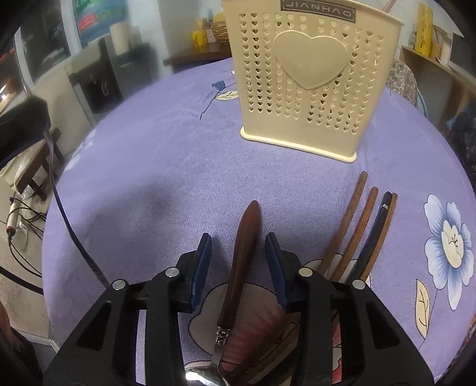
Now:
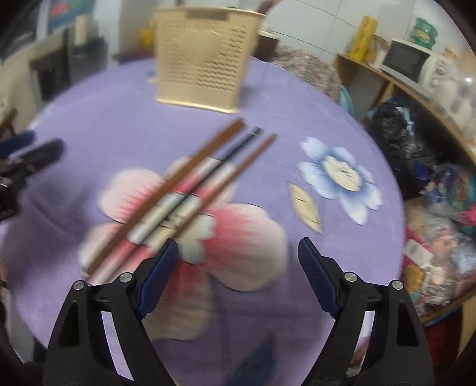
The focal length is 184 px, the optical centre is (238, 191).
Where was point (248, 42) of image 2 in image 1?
[385, 63]
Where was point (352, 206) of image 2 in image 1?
[454, 290]
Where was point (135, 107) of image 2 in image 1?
[210, 146]
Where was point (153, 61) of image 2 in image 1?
[215, 66]
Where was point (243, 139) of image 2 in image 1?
[373, 214]
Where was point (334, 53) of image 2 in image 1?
[399, 46]
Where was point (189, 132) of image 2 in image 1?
[305, 205]
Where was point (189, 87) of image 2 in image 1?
[293, 121]
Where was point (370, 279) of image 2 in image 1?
out of view
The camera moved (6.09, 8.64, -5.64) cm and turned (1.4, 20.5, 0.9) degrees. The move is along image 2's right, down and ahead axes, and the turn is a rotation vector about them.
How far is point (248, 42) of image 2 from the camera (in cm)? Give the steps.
Match in image 1: (385, 63)
Lens distortion: too large to triangulate
Depth ≈ 16.7 cm
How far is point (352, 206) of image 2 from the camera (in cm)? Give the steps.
Match in image 1: (454, 290)
Lens distortion: too large to triangulate
Depth ≈ 18.8 cm
